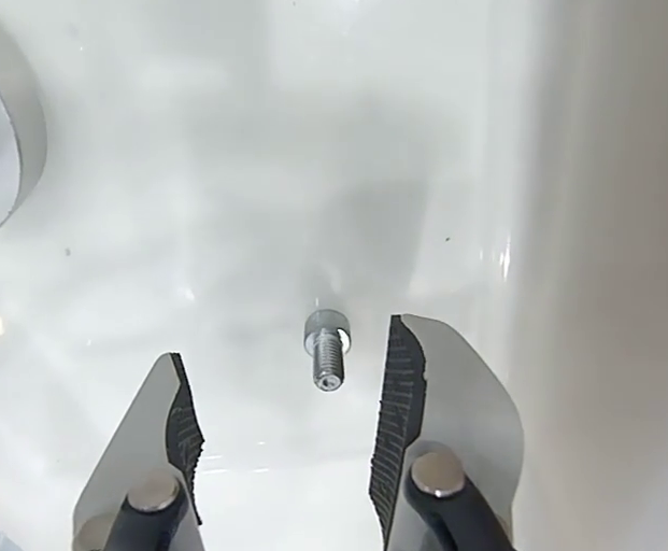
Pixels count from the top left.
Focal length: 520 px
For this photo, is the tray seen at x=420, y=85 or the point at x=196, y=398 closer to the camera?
tray seen at x=420, y=85

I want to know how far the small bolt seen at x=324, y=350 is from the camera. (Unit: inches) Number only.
5.2

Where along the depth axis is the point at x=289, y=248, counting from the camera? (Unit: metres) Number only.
0.130

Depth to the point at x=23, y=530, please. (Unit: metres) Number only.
0.193

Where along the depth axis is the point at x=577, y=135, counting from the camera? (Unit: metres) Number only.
0.107

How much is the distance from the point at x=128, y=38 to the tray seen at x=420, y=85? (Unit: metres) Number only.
0.056

